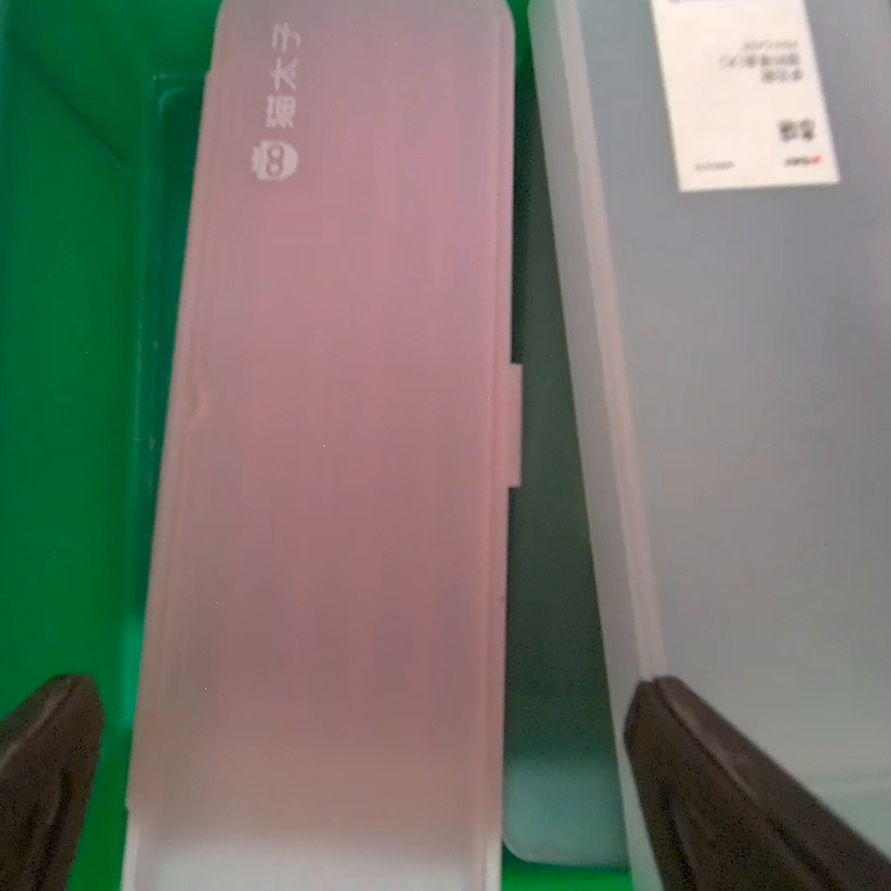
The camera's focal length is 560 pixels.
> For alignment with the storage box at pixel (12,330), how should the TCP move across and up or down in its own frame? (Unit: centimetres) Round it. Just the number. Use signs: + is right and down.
(-8, -5)
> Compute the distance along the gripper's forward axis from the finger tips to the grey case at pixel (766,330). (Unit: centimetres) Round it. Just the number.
4
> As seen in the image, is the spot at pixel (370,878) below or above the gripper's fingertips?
below
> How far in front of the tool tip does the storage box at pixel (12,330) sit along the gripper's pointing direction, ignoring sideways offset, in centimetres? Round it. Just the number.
5
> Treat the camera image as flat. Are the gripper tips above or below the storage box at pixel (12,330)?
below
